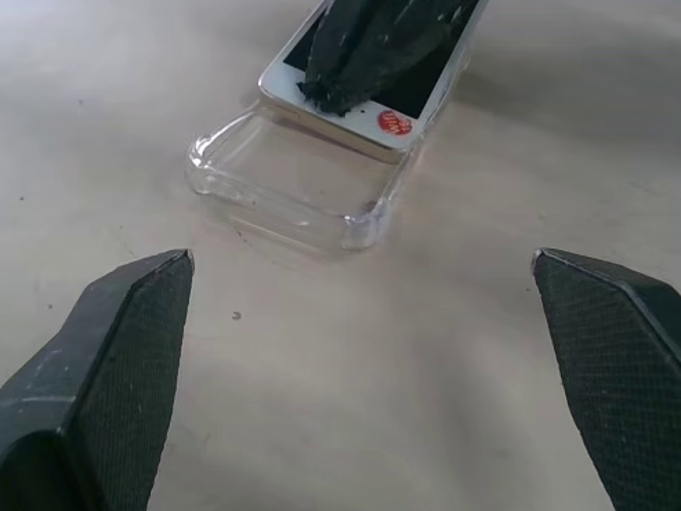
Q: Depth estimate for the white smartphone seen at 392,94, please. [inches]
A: Estimated at 7.0 inches.
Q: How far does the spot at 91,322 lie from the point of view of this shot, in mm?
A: Depth: 68 millimeters.
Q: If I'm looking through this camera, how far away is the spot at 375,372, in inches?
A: That's 4.7 inches.
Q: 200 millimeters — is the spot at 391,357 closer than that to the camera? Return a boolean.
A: True
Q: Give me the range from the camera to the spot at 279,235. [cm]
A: The spot at 279,235 sits about 14.5 centimeters away.
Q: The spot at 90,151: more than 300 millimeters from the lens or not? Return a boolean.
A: False
